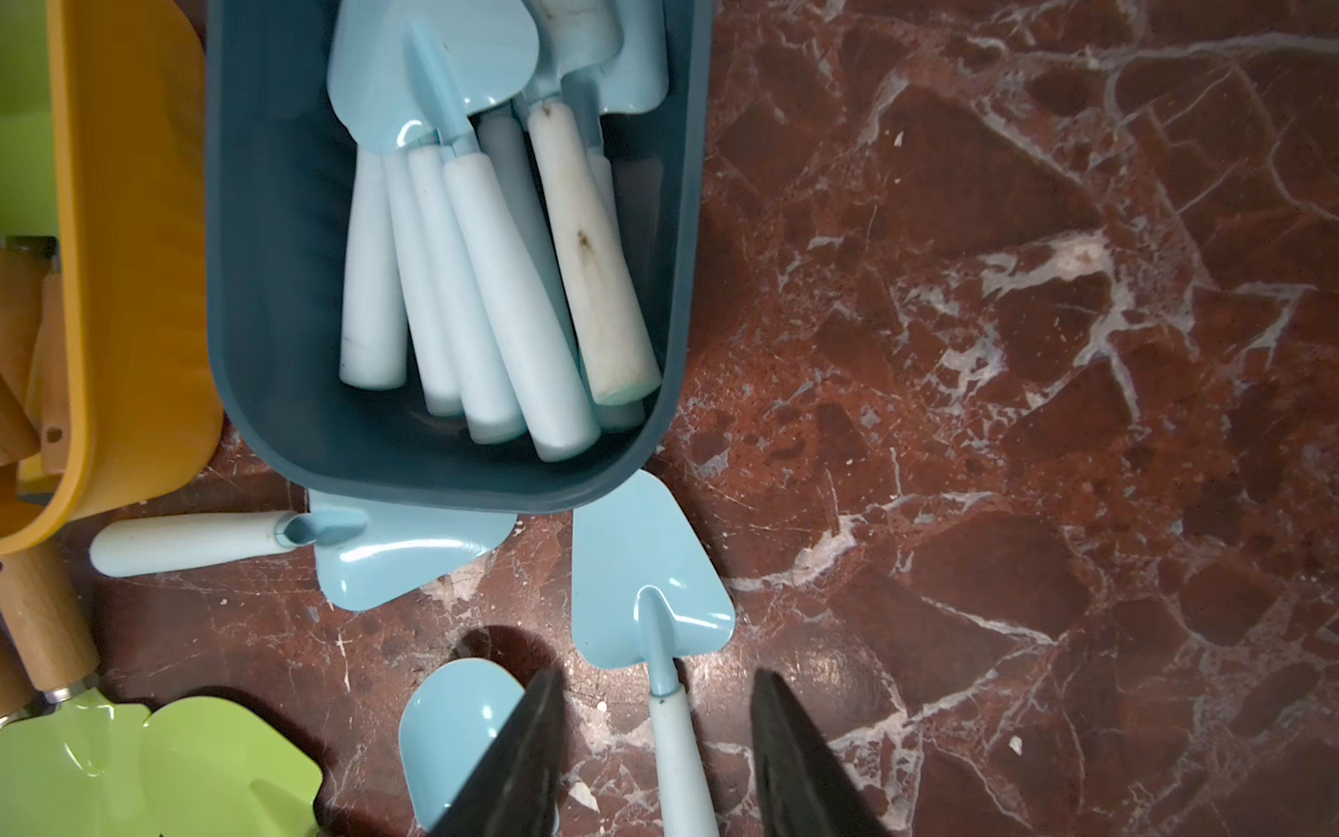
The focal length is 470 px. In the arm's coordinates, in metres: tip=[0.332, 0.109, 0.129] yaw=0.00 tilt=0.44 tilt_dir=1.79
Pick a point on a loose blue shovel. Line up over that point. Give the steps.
Loose blue shovel: at (651, 580)
Spot straight below the gripper: (684, 537)
Error right in the image ≈ -0.015 m
Error up in the image ≈ -0.021 m
Image right, in the arm's axes = (cos(yaw), sin(yaw)) = (cos(0.00), sin(0.00)) = (1.000, 0.000)
Image up, in the arm's axes = (-sin(yaw), cos(yaw)) = (0.000, 1.000)
Move = error right × image right + error up × image up = -0.015 × (1.000, 0.000) + (-0.021) × (0.000, 1.000) = (-0.015, -0.021) m
New position = tip + move = (0.332, 0.109) + (-0.015, -0.021) = (0.317, 0.088) m
Distance to move = √((-0.015)² + (-0.021)²) = 0.026 m
Lined up before moving (within 0.02 m)? 0.026 ≥ 0.02, so no
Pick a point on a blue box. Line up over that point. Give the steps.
Blue box: at (275, 434)
Spot straight below the gripper: (684, 537)
Error right in the image ≈ -0.145 m
Error up in the image ≈ 0.042 m
Image right, in the arm's axes = (cos(yaw), sin(yaw)) = (cos(0.00), sin(0.00)) = (1.000, 0.000)
Image up, in the arm's axes = (-sin(yaw), cos(yaw)) = (0.000, 1.000)
Move = error right × image right + error up × image up = -0.145 × (1.000, 0.000) + 0.042 × (0.000, 1.000) = (-0.145, 0.042) m
New position = tip + move = (0.332, 0.109) + (-0.145, 0.042) = (0.187, 0.151) m
Distance to move = √((-0.145)² + 0.042²) = 0.151 m
Lined up before moving (within 0.02 m)? 0.151 ≥ 0.02, so no
